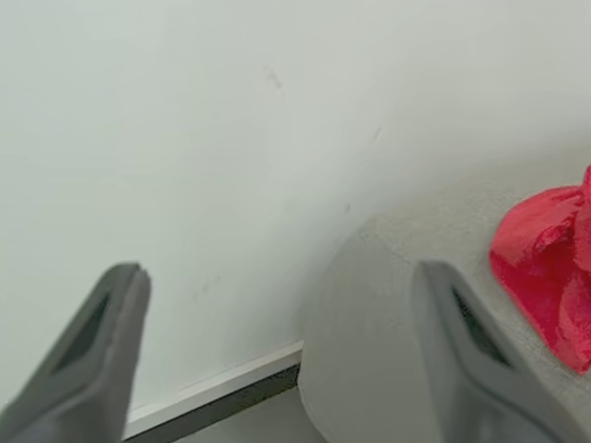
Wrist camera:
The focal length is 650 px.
What is the distance between the camera and the spot at pixel x=213, y=112?
a. 42.0 centimetres
b. 61.6 centimetres
Answer: b
What depth does the camera see the spot at pixel x=365, y=154 at?
a. 78.1 centimetres
b. 139.7 centimetres
Answer: a
Estimate the distance from the camera to the spot at pixel x=179, y=63.
a. 57.2 centimetres
b. 228.6 centimetres
c. 457.2 centimetres
d. 114.3 centimetres
Answer: a
What's the distance from my viewpoint to the spot at pixel x=458, y=8?
a. 76.6 centimetres
b. 31.8 centimetres
c. 49.4 centimetres
Answer: a
ok so the spot at pixel x=233, y=52 and the spot at pixel x=286, y=337, which one is further away from the camera in this shot
a. the spot at pixel x=233, y=52
b. the spot at pixel x=286, y=337
Answer: b
Distance of the spot at pixel x=154, y=166 from the lens?
a. 37.7 centimetres
b. 23.6 centimetres
c. 60.2 centimetres
d. 14.8 centimetres
Answer: c
